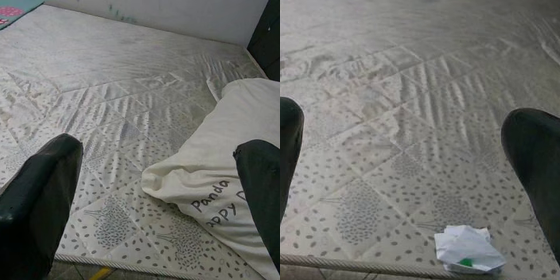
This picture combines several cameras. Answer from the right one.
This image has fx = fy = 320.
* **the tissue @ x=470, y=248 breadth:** 8.2 cm.
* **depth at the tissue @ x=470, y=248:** 43.4 cm.
